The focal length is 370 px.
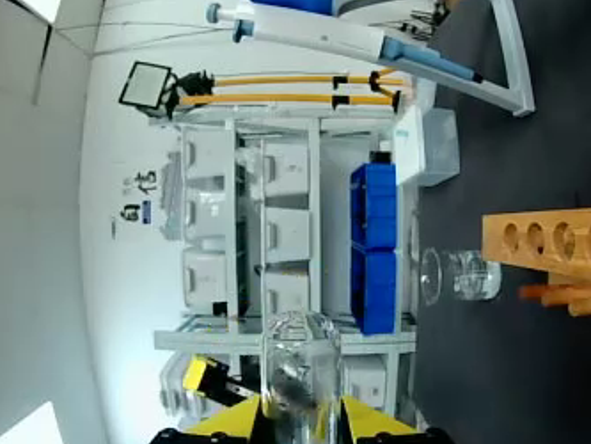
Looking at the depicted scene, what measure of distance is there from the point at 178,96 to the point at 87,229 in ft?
4.442

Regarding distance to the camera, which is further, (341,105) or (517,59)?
(341,105)

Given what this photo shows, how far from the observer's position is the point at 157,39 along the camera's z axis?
2444 mm

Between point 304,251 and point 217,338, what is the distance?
65.1 centimetres

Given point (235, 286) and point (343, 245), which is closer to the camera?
point (235, 286)

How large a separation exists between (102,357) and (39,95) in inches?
76.30

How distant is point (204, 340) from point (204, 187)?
31.65 inches

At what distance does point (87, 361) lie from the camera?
2399 mm

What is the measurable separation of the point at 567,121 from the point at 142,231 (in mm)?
2524

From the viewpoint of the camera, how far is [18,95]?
170.0 centimetres

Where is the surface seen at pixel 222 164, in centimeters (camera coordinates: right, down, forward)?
(-37.0, -29.9, 188.0)

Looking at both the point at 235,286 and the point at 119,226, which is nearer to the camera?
the point at 235,286

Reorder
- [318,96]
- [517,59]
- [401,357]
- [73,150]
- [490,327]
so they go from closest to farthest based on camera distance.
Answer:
[517,59]
[490,327]
[318,96]
[401,357]
[73,150]

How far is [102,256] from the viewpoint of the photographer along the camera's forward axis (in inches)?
95.99

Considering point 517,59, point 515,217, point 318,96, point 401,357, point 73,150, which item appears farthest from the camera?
point 73,150

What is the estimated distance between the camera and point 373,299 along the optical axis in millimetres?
1756

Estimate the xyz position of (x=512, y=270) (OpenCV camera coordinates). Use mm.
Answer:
(235, 48, 356)

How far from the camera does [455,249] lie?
52.5cm

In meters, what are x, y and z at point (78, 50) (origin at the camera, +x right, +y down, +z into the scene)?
(-1.609, -1.329, 2.259)

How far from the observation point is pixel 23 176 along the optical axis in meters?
1.830

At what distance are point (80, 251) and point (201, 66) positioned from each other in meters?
1.587

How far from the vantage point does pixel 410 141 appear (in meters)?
0.540

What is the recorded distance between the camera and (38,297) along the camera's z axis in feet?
6.348
